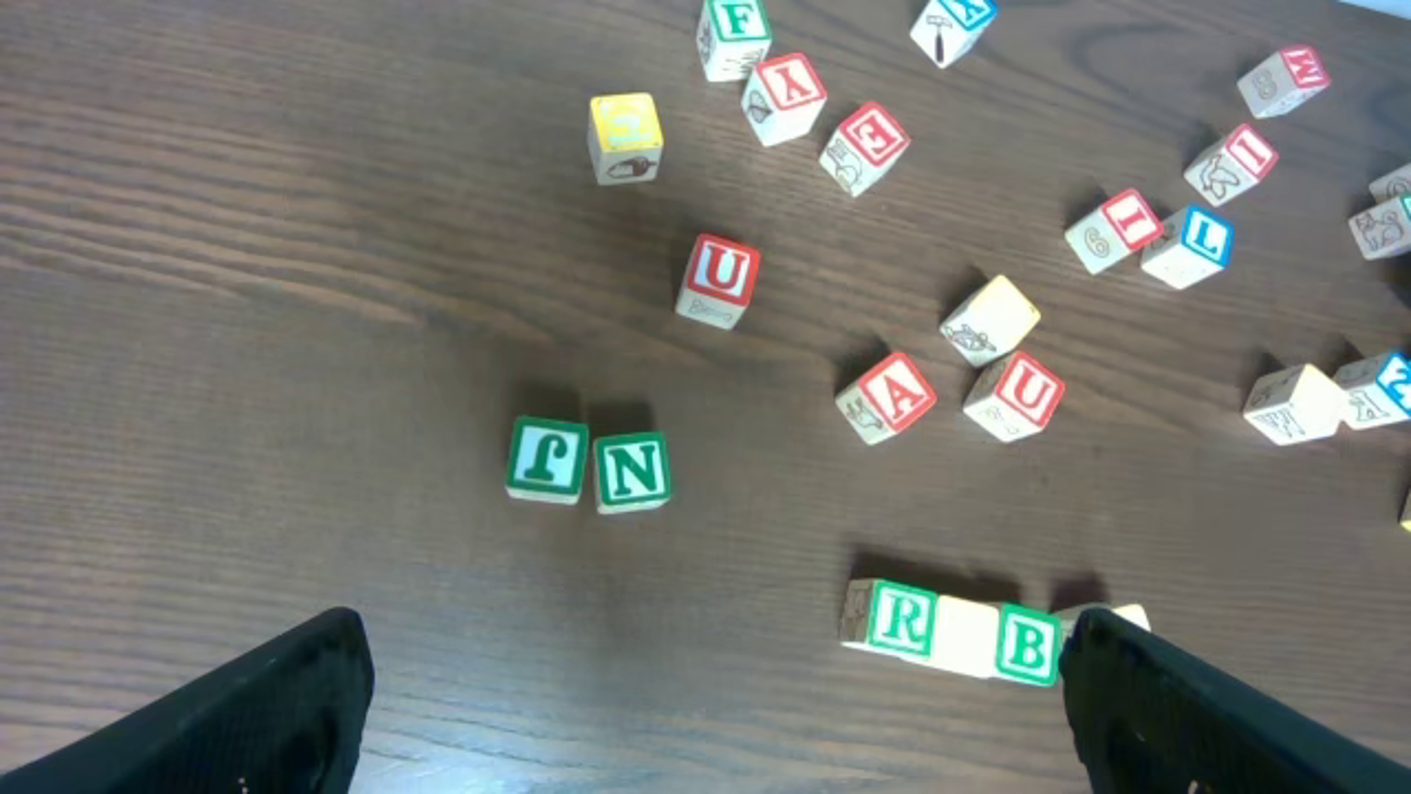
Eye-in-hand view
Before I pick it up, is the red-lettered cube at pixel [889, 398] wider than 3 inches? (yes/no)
No.

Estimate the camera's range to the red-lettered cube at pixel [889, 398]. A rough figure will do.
~13 inches.

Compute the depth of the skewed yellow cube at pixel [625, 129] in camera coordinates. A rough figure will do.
~13 inches.

